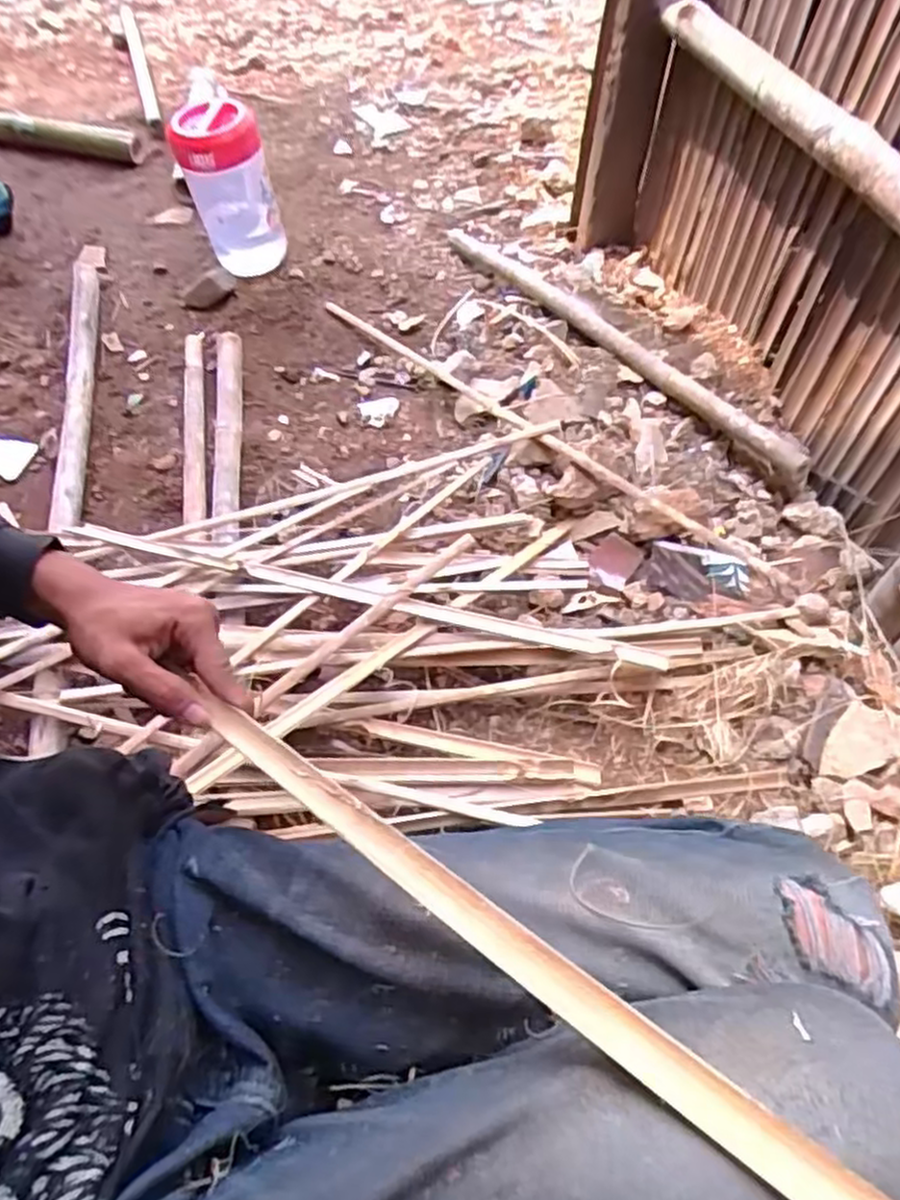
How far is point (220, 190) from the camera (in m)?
1.369
